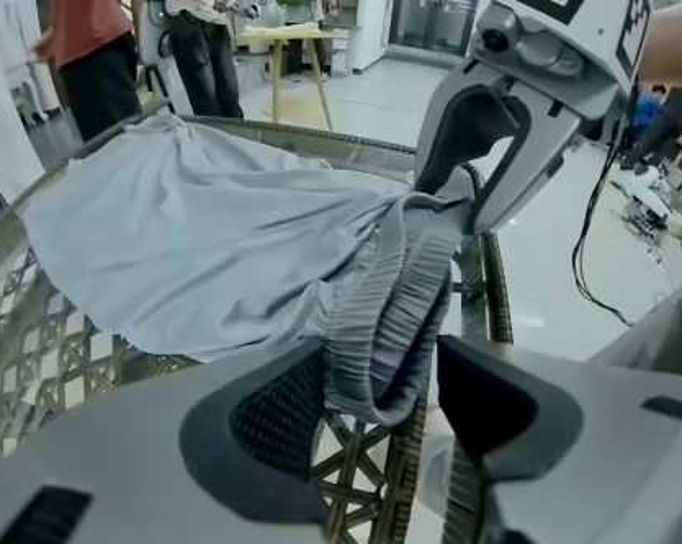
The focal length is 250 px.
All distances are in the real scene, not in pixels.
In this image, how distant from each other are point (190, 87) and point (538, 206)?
2104 millimetres

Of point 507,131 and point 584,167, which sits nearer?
point 507,131

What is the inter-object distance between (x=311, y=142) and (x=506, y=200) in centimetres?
22.1

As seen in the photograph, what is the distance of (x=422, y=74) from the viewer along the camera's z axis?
2.941 m

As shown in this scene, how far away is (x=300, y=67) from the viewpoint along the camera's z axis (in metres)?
2.491

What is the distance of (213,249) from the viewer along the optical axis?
0.160 m

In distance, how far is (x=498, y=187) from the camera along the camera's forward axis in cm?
12.3

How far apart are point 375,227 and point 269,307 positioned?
0.076 metres

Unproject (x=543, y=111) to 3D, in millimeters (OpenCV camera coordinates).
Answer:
(113, -85, 91)

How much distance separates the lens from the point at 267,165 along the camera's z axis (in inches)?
8.21

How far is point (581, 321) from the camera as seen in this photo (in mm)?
781

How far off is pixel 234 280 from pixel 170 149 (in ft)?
0.718

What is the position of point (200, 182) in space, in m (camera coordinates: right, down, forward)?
(-0.131, -0.077, 0.206)

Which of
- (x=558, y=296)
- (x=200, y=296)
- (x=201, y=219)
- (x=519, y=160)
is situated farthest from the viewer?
(x=558, y=296)

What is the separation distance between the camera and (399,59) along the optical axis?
3.515 m

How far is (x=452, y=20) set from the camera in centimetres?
280.1

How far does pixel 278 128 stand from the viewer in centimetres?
27.1

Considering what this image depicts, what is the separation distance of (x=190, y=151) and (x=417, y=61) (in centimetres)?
524.9

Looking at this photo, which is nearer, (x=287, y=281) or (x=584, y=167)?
(x=287, y=281)

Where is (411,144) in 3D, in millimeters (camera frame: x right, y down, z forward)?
(496, -908, 1565)

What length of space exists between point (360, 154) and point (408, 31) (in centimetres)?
541.2

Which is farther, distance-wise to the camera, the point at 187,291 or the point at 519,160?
the point at 187,291

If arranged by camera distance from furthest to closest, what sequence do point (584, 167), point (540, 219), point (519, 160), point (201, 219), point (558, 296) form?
point (584, 167)
point (540, 219)
point (558, 296)
point (201, 219)
point (519, 160)
